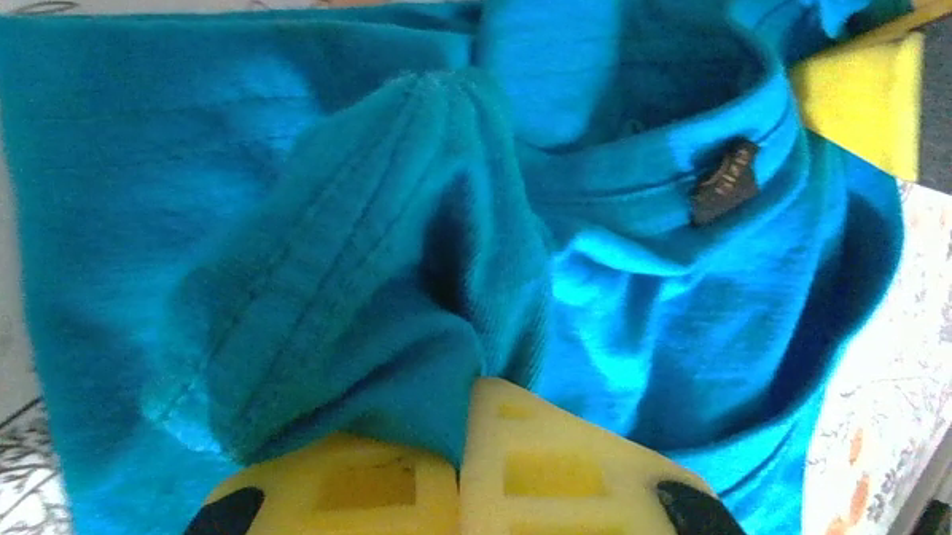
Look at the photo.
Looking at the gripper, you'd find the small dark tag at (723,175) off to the right in this shot.
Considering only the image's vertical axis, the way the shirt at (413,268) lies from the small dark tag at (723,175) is down.
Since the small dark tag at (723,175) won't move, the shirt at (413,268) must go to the right in the image to meet it.
